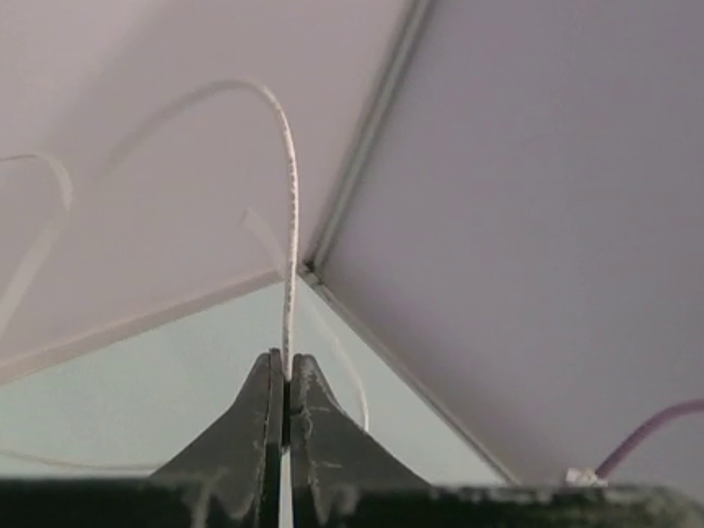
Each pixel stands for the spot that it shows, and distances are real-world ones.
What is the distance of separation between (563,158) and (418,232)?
0.24 m

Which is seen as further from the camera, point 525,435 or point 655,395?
point 525,435

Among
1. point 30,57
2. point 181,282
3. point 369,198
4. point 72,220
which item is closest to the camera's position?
point 30,57

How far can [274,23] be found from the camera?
27.48 inches

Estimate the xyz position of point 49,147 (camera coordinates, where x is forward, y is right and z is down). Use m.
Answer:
(0.585, -0.288, -0.111)

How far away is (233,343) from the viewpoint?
0.88m

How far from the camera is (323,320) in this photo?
986mm

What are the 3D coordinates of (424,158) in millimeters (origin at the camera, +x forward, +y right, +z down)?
(928, 101, -149)

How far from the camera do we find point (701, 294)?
734 millimetres

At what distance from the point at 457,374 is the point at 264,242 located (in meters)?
0.36

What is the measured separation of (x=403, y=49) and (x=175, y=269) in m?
0.43

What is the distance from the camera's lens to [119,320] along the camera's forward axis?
2.743ft

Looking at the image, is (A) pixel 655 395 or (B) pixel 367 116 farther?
(B) pixel 367 116

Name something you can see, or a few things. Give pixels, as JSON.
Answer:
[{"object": "pale cable", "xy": [294, 204]}]

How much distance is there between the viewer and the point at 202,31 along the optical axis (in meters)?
0.63

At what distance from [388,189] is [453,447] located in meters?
0.39

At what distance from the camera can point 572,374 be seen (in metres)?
0.86

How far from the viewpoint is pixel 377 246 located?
103.1 centimetres
